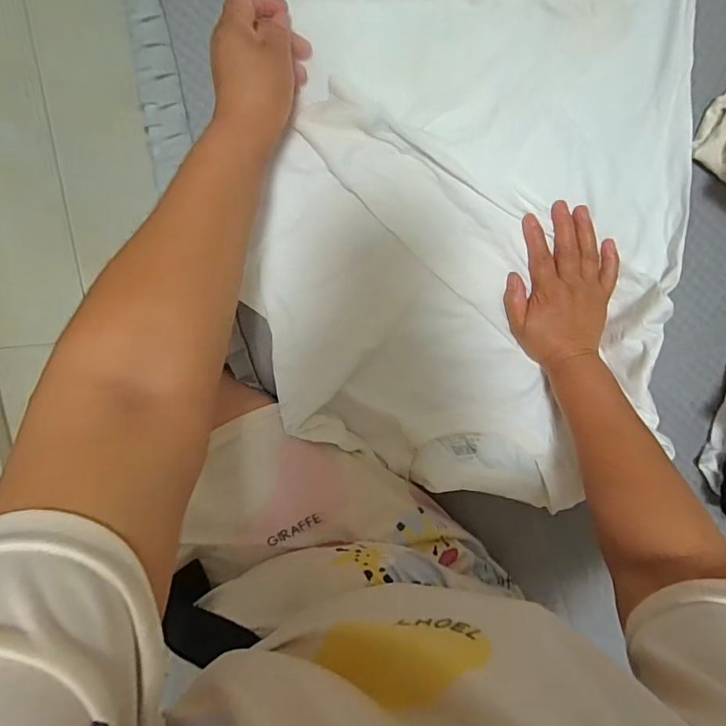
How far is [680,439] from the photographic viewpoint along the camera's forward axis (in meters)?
0.453

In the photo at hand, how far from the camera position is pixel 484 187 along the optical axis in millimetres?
403

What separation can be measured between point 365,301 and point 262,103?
0.187 meters

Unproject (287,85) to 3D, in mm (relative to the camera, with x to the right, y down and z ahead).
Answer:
(-58, -224, 352)

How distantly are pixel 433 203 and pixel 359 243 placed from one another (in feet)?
0.261

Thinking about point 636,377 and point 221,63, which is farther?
point 636,377

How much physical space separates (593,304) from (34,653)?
17.80 inches

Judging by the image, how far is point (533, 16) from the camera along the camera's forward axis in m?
0.356

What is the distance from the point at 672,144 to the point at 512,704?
0.452m

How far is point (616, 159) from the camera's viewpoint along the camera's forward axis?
1.267ft

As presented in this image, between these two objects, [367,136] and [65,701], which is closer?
[65,701]

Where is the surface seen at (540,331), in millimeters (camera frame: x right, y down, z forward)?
(178, -34, 426)

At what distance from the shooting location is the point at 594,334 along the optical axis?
1.438ft

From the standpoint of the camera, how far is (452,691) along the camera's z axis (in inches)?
9.31

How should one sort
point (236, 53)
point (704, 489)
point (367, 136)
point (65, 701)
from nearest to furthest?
point (65, 701)
point (236, 53)
point (367, 136)
point (704, 489)

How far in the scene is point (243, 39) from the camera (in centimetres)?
33.6

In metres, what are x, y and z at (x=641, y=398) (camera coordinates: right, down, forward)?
(0.281, 0.034, 0.424)

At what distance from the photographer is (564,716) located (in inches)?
8.35

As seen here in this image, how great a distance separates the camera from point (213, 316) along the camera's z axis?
305 millimetres

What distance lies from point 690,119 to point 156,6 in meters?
0.500

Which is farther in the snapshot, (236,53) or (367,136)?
(367,136)

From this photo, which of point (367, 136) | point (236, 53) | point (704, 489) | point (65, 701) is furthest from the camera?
point (704, 489)

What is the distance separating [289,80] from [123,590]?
1.163 feet
